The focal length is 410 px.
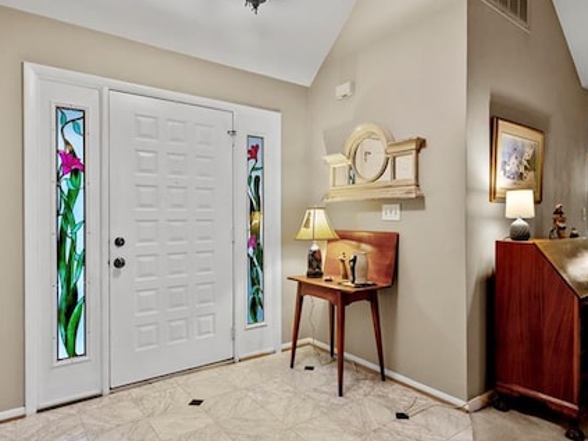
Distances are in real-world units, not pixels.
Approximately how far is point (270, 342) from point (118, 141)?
213 cm

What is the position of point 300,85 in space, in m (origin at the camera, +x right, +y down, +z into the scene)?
(0.07, -1.30, 3.93)

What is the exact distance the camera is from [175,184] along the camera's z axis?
10.6 ft

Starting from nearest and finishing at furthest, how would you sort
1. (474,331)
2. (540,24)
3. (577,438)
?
(577,438), (474,331), (540,24)

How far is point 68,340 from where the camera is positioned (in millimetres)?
2846

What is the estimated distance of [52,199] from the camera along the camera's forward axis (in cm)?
275

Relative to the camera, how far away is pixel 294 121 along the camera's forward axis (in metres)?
3.90

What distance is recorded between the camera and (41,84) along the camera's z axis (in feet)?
8.84

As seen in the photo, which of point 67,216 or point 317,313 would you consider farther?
point 317,313

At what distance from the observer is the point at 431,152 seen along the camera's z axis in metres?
2.82

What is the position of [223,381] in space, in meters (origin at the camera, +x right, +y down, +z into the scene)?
(-0.53, 1.22, 3.16)

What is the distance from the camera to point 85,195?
2868 mm

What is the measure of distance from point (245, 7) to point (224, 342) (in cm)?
270

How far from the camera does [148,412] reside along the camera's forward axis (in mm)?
2681

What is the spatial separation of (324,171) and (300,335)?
159 centimetres

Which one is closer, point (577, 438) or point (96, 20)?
point (577, 438)

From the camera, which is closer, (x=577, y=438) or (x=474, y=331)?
(x=577, y=438)

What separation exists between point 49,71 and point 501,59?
307cm

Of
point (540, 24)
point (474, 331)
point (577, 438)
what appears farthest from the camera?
point (540, 24)

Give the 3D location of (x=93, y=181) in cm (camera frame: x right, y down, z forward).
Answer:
(-138, -27, 289)

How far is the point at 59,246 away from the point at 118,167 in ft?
2.16

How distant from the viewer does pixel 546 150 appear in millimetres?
3414

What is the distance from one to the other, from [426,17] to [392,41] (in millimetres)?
320
